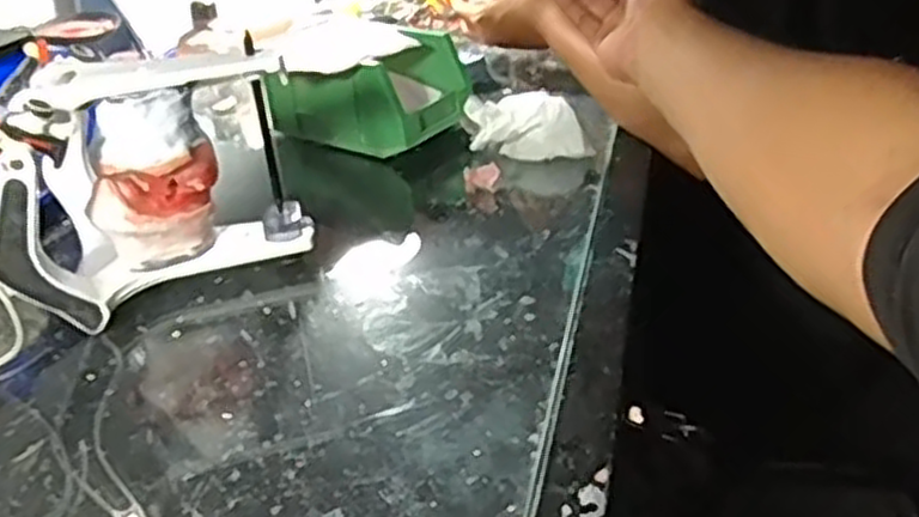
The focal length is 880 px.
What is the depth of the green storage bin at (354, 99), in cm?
79.7
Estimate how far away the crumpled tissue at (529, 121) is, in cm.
74.6
